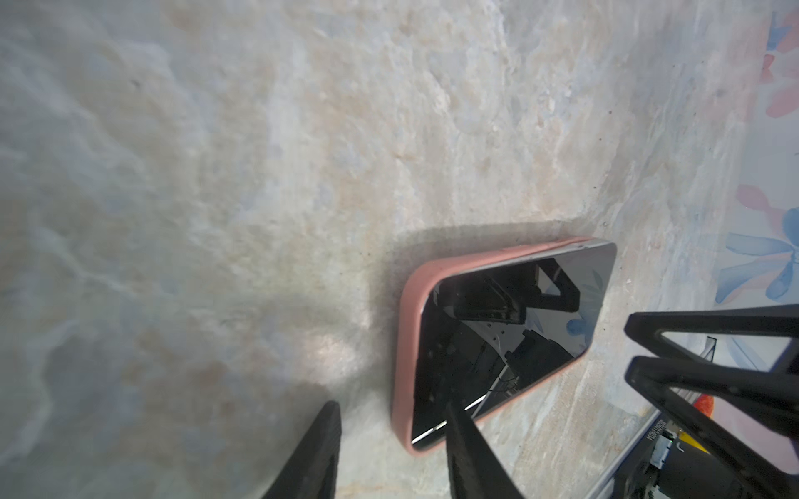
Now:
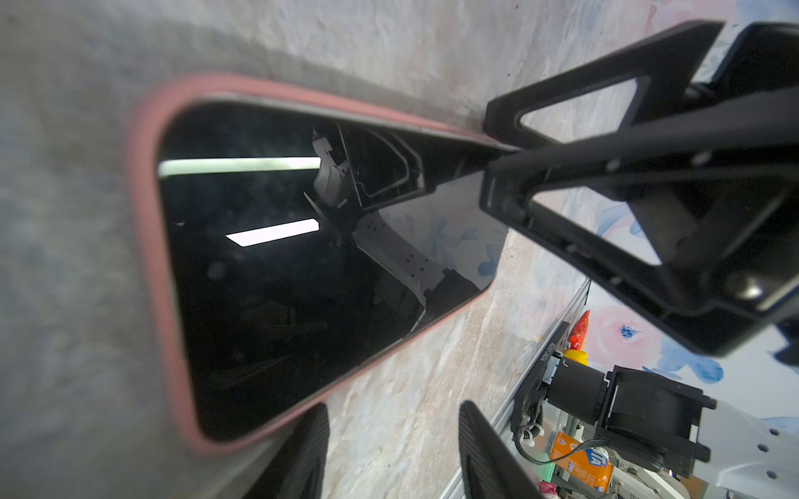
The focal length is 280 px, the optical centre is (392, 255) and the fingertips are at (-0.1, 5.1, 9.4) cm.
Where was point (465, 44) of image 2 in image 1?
[557, 181]
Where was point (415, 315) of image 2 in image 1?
[517, 381]
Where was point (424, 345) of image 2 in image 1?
[523, 406]
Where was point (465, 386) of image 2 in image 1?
[559, 451]
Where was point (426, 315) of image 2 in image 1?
[522, 380]
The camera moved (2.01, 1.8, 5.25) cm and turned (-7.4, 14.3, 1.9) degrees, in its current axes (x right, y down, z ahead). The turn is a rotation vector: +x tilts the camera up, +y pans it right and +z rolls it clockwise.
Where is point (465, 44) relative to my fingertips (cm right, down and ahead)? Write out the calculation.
In image 1: (557, 181)
Lens distortion: small
Corrected for the turn = (557, 181) rotated by (7.4, -14.3, -1.9) degrees = (475, 147)
Disparity in y = 147 − 44 = 103 px
Pixels from centre = 147 − 255 = -108 px
Depth = (focal length × move down − pixels from centre × move ahead) ÷ disparity = (280 × 1.8 − (-108) × 5.25) ÷ 103 = (504 − (-567)) ÷ 103 = 1071 ÷ 103 = 10.4 cm
Right of the camera ≈ 2.7 cm
Down from the camera ≈ -7.4 cm
Offset = (right, down, depth) − fingertips = (2.7, -7.4, 10.4) − (-0.1, 5.1, 9.4) = (2.8, -12.5, 1.0) cm
Between the fingers? no
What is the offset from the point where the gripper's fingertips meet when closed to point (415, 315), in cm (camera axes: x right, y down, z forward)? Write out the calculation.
In image 1: (517, 381)
Lens distortion: small
Corrected for the turn = (517, 381) rotated by (7.4, -14.3, -1.9) degrees = (439, 330)
Disparity in x = 439 − 415 = 24 px
Pixels from centre = 439 − 392 = 47 px
Depth = (focal length × move right − pixels from centre × move ahead) ÷ disparity = (280 × 2.01 − 47 × 5.25) ÷ 24 = (562.8 − 246.75) ÷ 24 = 316.05 ÷ 24 = 13.2 cm
Right of the camera ≈ 1.1 cm
Down from the camera ≈ 2.6 cm
Offset = (right, down, depth) − fingertips = (1.1, 2.6, 13.2) − (-0.1, 5.1, 9.4) = (1.2, -2.5, 3.8) cm
Between the fingers? no
